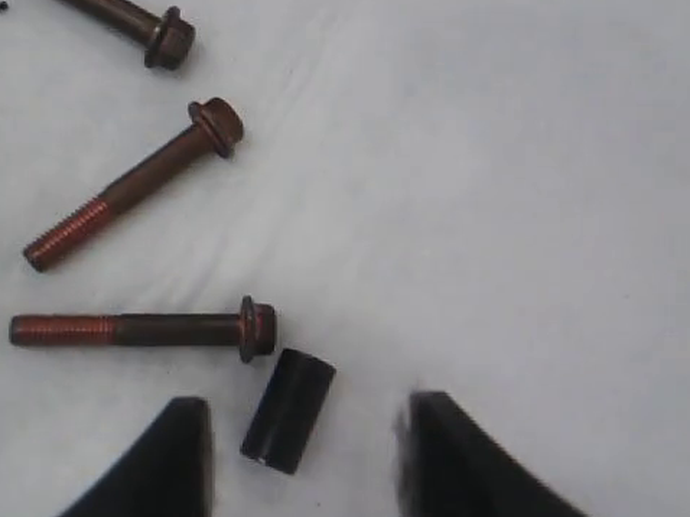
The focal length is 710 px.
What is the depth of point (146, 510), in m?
0.082
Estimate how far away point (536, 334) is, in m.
0.251
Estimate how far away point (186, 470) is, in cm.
9.8
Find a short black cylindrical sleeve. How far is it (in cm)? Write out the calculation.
Location: (287, 409)
Opposite edges: (265, 464), (312, 355)
Span in pixels = √((312 − 265)² + (464 − 355)²) = 119 px
Real span ≈ 3.4 cm
Distance from the camera = focal length × real span / span in pixels = 710 × 3.4 / 119 = 20.3 cm
